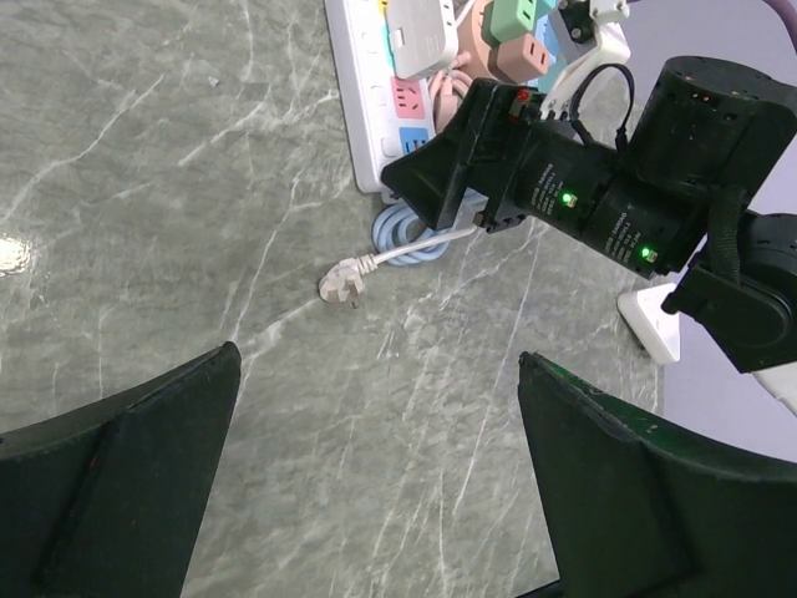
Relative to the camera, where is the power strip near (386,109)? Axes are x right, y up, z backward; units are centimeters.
[-0.8, 15.7, -39.5]

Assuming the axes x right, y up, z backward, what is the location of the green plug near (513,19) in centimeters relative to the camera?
[10.9, 26.3, -45.0]

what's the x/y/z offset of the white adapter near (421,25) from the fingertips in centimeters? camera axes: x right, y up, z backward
[2.5, 23.1, -22.4]

